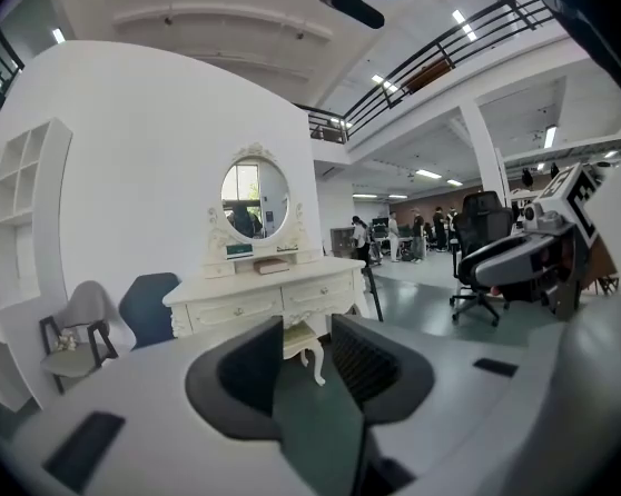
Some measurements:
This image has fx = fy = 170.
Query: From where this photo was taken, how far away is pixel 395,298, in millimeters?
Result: 2089 mm
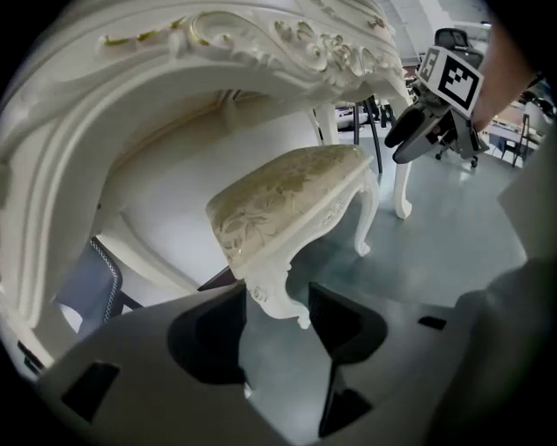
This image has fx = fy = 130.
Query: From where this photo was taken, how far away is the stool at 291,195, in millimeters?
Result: 170 mm
